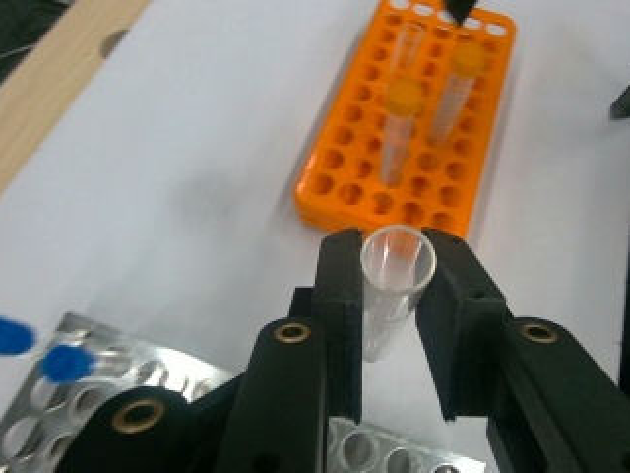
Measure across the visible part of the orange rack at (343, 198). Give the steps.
Real size ~ 12.4 cm
Opposite edges: (334, 103), (489, 140)
Apparent size = sqrt((489 - 334)**2 + (140 - 103)**2) = 159 px
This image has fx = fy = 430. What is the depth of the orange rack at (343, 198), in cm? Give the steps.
Distance = focal length * real size / apparent size = 430 * 12.4 / 159 = 33.5 cm
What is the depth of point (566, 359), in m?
0.06
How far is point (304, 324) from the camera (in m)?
0.07
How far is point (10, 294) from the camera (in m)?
0.32
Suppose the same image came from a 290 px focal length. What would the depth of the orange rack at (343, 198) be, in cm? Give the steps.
Distance = focal length * real size / apparent size = 290 * 12.4 / 159 = 22.6 cm
